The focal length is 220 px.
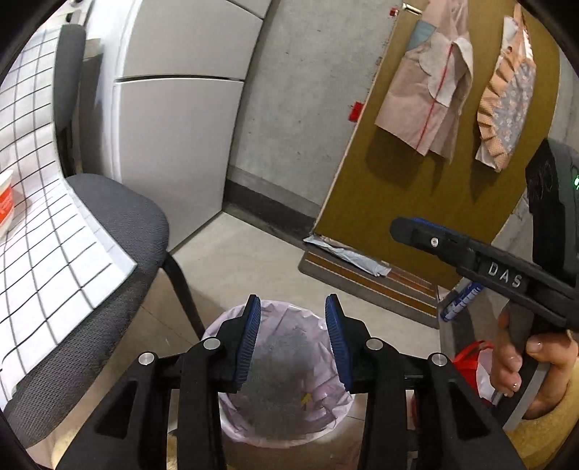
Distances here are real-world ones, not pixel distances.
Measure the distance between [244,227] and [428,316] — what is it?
962mm

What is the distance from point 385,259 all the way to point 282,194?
0.53 meters

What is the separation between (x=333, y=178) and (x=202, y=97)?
1.862ft

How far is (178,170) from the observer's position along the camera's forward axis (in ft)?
1.95

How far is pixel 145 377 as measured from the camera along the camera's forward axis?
0.05 metres

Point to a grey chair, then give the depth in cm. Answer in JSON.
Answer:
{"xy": [119, 224], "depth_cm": 18.2}

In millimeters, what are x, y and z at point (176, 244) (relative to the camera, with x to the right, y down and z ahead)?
(-435, -5, 766)

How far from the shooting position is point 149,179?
496 mm

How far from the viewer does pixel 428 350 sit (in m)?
0.73

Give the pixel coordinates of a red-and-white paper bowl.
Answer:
(5, 202)

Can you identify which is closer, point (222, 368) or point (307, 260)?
point (222, 368)

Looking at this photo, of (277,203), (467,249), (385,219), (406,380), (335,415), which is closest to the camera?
(406,380)

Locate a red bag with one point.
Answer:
(470, 357)

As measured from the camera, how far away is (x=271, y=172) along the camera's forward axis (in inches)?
36.18

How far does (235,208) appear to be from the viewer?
105.3 cm

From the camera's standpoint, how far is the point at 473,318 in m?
0.88

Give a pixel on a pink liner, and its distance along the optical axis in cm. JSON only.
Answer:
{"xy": [274, 319], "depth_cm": 42.4}

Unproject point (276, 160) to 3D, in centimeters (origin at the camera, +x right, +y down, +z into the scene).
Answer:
(-6.1, -35.5, 88.0)

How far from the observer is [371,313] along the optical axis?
0.81m

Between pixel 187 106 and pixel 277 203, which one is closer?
pixel 187 106

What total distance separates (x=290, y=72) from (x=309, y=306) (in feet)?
2.88
